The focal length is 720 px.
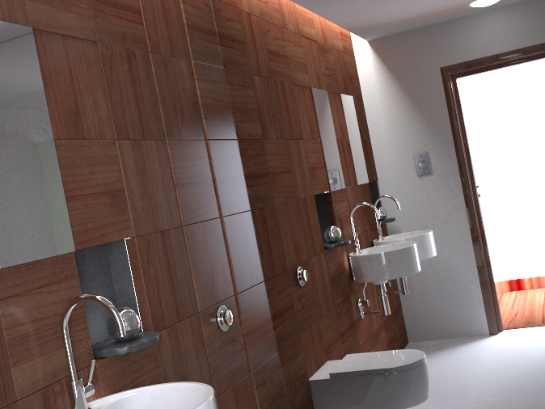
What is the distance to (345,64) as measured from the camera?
116 inches

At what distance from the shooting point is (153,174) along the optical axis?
2.46 metres

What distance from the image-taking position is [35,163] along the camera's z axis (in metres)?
1.91

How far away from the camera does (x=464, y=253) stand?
2837 millimetres

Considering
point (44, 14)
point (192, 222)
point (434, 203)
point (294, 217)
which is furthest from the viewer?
point (294, 217)

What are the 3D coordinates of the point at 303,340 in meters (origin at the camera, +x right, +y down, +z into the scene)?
(0.14, 0.59, 3.12)

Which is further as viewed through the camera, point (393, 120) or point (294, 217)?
point (294, 217)

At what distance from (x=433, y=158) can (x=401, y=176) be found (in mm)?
147

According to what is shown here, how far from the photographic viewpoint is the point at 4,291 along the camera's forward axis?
1737 millimetres

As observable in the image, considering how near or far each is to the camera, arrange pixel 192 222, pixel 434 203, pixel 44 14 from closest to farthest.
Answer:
pixel 44 14 → pixel 192 222 → pixel 434 203

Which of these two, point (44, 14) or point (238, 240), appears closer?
point (44, 14)

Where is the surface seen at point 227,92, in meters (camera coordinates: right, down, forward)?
(-0.20, -0.49, 3.13)

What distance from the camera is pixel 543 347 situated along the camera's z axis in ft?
9.05

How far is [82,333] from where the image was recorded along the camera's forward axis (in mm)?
1977

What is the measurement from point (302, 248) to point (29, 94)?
1.47m

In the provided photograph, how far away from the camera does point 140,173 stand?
7.84 feet

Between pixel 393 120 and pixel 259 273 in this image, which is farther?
pixel 259 273

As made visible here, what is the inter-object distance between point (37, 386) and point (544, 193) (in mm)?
1923

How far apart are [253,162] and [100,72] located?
3.28ft

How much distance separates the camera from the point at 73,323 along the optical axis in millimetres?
1954

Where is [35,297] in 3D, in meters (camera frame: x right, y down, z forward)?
(-0.61, 0.24, 1.83)

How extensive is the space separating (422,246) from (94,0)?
5.11 feet

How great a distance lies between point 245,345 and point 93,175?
1076mm
